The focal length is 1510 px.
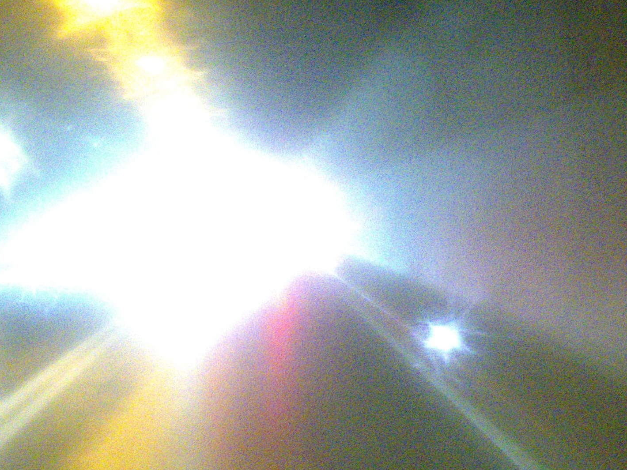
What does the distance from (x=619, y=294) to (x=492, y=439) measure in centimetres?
363

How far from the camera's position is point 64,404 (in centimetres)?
1257

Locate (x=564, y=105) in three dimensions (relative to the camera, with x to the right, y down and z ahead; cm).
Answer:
(276, -141, 1670)

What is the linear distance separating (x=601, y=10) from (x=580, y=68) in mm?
892

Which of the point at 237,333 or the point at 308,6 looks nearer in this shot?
the point at 308,6

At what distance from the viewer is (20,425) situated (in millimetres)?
10653

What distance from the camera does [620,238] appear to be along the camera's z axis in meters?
14.4

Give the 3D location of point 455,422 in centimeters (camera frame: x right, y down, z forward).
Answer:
(111, 146, 1188)

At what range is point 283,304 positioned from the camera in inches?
1315

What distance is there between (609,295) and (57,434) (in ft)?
18.3

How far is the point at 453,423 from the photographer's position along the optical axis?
37.0ft

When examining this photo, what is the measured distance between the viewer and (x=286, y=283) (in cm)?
3338

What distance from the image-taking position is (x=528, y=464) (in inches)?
373

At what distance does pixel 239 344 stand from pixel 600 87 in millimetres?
19265

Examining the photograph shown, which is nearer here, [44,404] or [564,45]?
[44,404]

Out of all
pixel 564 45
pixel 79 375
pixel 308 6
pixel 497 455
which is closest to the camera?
pixel 497 455

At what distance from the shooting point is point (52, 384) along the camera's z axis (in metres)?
14.1

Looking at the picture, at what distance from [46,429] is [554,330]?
6.95 meters

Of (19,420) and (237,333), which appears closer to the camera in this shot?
(19,420)

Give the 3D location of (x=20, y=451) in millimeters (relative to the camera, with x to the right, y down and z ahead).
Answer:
(-2047, 1505, 10528)

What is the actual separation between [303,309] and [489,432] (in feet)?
73.6

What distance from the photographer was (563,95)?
16680mm

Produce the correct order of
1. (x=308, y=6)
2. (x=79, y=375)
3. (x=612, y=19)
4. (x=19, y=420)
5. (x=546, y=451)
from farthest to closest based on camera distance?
(x=308, y=6) → (x=79, y=375) → (x=612, y=19) → (x=19, y=420) → (x=546, y=451)
